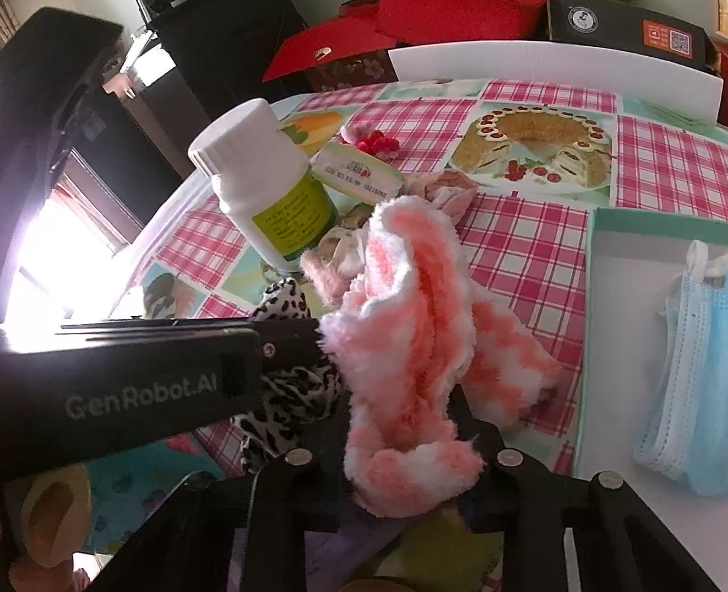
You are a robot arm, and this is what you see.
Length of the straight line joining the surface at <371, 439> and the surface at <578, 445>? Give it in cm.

6.5 cm

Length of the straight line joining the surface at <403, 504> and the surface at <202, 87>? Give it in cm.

73.5 cm

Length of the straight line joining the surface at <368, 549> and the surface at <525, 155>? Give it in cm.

24.0 cm

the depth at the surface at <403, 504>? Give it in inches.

2.6 in

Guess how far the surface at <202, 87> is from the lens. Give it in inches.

20.7 in

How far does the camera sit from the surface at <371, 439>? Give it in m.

0.080 m

